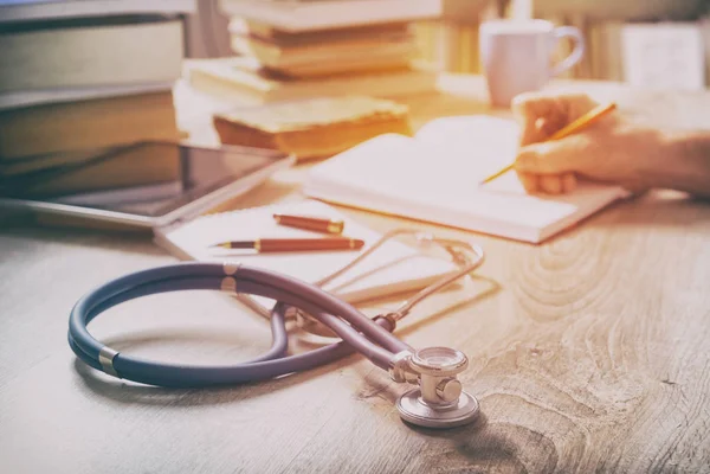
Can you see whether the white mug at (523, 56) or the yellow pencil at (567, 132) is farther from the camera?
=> The more distant is the white mug.
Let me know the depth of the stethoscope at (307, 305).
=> It's 95.1 centimetres away.
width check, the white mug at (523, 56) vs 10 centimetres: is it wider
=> No
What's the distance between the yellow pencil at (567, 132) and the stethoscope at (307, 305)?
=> Straight line: 39.2 centimetres.
